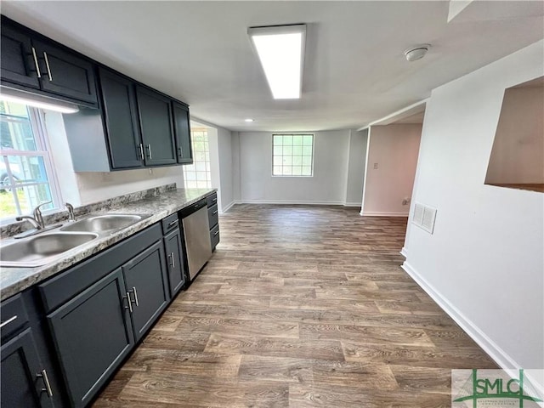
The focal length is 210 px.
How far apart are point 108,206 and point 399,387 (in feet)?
9.29

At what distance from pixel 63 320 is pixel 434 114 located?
353 centimetres

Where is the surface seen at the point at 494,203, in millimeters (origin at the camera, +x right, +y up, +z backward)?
(1703, 3, -1609)

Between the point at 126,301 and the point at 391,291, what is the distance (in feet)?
8.37

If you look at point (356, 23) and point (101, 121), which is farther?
point (101, 121)

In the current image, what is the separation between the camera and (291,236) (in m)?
3.96

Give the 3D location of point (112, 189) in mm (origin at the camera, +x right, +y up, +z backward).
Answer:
(-1645, 154, -2168)

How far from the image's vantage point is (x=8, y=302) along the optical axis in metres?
0.86

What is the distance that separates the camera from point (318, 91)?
90.7 inches

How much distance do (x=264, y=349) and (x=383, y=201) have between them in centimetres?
466

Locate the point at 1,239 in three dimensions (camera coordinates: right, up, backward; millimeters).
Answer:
(-1711, -223, -1327)

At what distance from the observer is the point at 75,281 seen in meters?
1.13

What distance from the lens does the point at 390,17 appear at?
109 cm

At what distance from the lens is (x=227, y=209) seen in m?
5.75

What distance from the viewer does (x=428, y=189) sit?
2.42 m

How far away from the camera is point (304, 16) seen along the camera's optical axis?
42.4 inches

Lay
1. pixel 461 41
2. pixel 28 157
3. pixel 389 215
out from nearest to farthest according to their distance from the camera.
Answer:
pixel 461 41 → pixel 28 157 → pixel 389 215

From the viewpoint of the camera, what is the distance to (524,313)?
138 cm

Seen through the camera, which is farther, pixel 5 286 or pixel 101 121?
pixel 101 121

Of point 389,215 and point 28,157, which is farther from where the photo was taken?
point 389,215

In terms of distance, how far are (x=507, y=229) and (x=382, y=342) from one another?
49.2 inches

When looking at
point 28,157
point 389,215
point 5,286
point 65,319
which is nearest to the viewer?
point 5,286

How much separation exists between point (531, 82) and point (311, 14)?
5.24ft
